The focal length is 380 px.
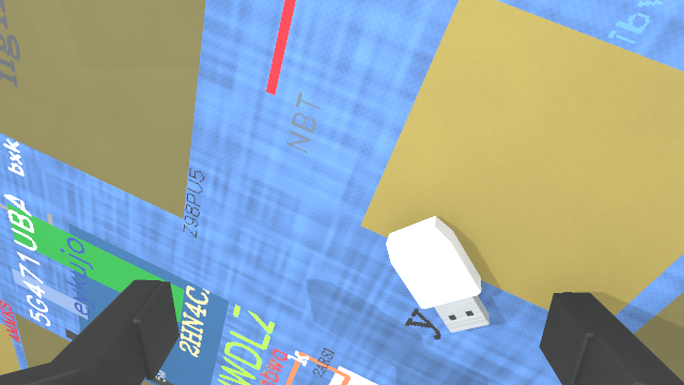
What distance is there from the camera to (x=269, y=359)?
15.9 cm

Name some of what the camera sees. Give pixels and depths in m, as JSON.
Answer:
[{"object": "USB stick", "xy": [438, 273], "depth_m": 0.105}]

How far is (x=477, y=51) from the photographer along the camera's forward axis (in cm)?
8.4

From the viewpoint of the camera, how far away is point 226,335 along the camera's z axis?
16.0cm

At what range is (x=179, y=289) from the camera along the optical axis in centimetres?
15.5

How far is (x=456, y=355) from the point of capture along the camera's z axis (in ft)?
0.42

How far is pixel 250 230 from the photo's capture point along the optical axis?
0.421ft

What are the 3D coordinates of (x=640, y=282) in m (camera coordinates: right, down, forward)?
(0.076, 0.023, 0.098)

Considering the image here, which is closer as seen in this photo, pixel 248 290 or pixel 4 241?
pixel 248 290

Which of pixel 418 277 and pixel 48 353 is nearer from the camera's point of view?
pixel 418 277

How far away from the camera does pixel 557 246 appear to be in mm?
100

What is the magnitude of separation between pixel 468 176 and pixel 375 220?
29 mm

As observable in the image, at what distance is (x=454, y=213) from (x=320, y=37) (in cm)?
5.7

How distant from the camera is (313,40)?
93mm

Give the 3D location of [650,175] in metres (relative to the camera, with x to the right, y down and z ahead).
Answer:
(0.069, -0.004, 0.085)

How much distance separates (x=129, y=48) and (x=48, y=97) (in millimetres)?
42

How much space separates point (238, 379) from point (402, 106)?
145mm

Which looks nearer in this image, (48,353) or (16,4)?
(16,4)
